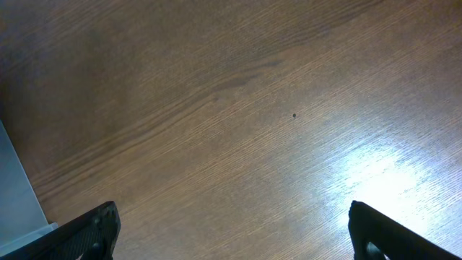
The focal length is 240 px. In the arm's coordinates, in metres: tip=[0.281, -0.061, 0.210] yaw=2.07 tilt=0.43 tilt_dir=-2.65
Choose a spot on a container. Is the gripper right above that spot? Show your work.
Container: at (14, 195)
Spot straight below the gripper: (229, 154)
Gap right in the picture ≈ -0.290 m
Gap up in the picture ≈ -0.058 m
Picture right, in the arm's axes = (cos(yaw), sin(yaw)) = (cos(2.07), sin(2.07)) = (-0.479, 0.878)
Picture up, in the arm's axes = (-sin(yaw), cos(yaw)) = (-0.878, -0.479)
Move = gap right * picture right + gap up * picture up = -0.290 * (-0.479, 0.878) + (-0.058) * (-0.878, -0.479) = (0.190, -0.227) m
Goal = tip + move = (0.281, -0.061) + (0.190, -0.227) = (0.471, -0.288) m
Length of the move = sqrt(0.190^2 + (-0.227)^2) = 0.296 m
Lined up (within 0.02 m)? 0.296 >= 0.02, so no
